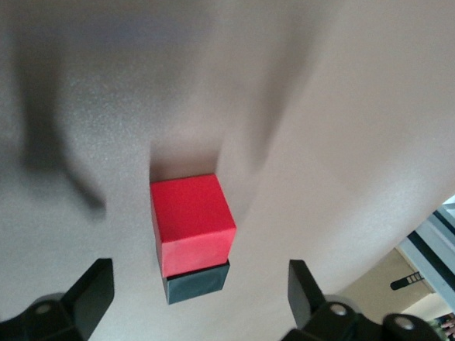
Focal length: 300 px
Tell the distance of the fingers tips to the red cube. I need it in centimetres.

About 4.9 cm.

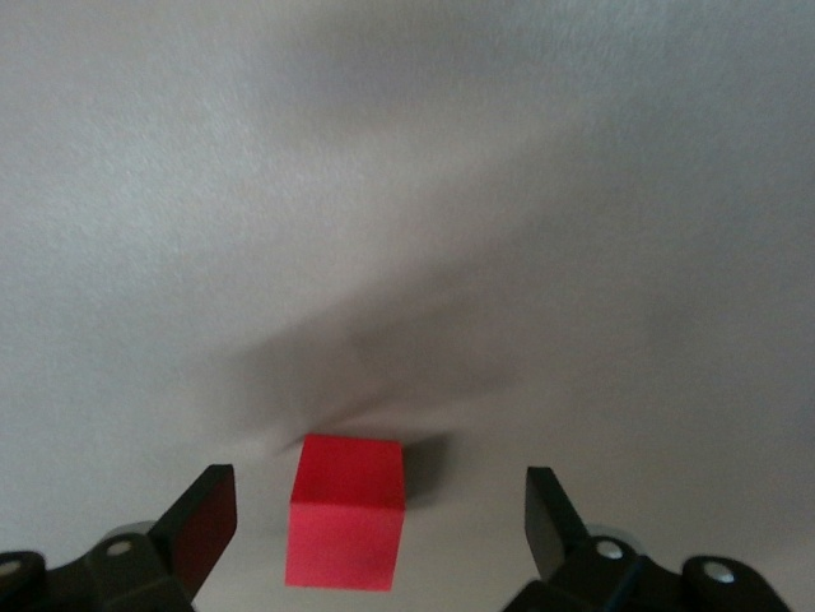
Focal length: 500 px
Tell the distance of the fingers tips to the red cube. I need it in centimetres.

About 1.9 cm.

